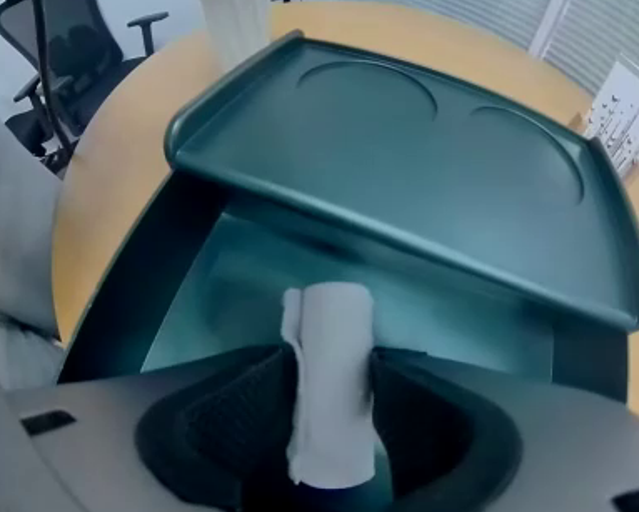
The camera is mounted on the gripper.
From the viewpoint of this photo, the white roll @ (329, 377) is 10 cm away.
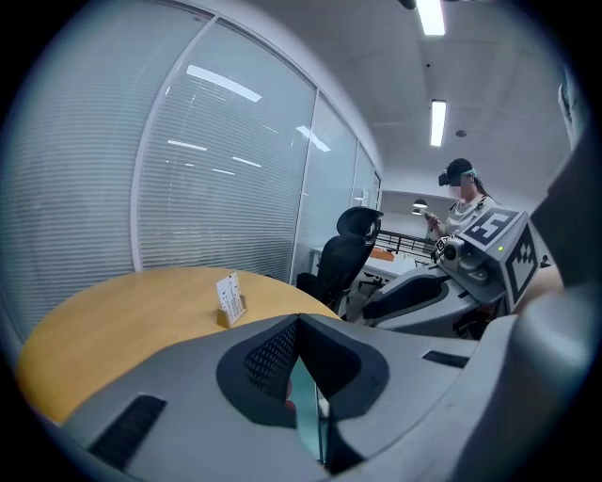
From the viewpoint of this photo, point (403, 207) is 384 cm away.
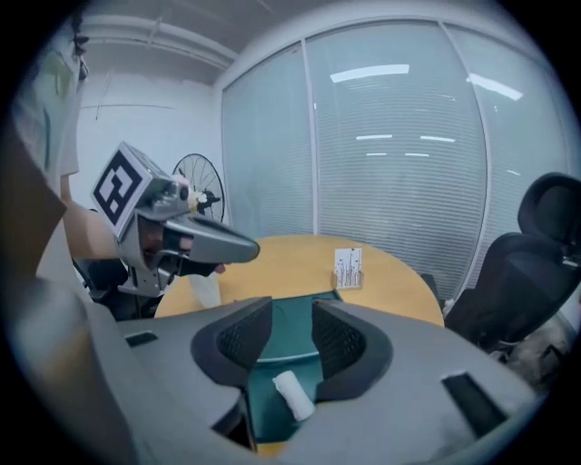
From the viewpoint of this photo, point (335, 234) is 95 cm away.
